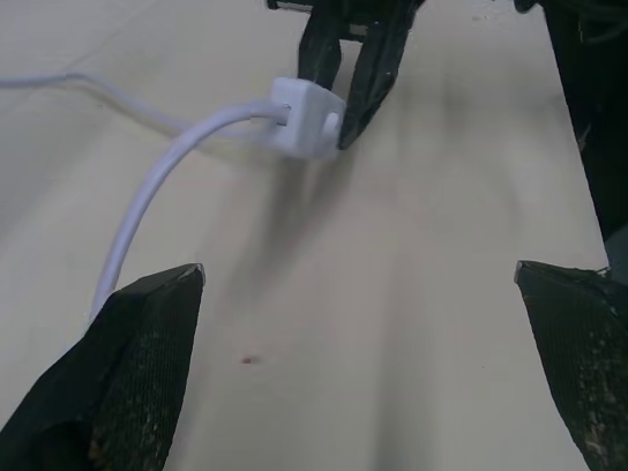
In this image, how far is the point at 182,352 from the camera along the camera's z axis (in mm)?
88

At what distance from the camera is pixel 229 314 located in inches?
7.88

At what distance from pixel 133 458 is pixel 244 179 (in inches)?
8.16

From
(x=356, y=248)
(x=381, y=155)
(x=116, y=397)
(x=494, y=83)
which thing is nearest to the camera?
(x=116, y=397)

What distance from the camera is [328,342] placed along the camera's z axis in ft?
0.635

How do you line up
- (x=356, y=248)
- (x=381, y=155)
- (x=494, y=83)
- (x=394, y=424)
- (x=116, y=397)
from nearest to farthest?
1. (x=116, y=397)
2. (x=394, y=424)
3. (x=356, y=248)
4. (x=381, y=155)
5. (x=494, y=83)

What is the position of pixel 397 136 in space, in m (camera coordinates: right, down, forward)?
(0.056, -0.066, 0.303)

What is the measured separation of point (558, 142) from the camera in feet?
1.029

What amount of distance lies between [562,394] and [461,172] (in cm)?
21.7

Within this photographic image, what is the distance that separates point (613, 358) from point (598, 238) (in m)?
0.219

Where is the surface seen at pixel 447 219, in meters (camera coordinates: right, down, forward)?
(0.074, -0.009, 0.252)

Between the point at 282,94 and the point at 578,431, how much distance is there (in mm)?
136

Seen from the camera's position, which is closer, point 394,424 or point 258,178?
point 394,424

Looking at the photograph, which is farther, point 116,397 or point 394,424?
point 394,424

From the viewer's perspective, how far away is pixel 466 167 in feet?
0.939

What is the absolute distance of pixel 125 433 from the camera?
0.210 feet

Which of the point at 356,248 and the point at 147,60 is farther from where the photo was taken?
the point at 147,60

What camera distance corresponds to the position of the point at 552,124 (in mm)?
329

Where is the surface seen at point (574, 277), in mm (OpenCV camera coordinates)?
(47, 8, 81)

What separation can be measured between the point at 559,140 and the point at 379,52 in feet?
0.671

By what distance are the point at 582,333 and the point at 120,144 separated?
269mm

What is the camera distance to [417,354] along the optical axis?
19.2cm

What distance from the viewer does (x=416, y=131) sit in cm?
30.9
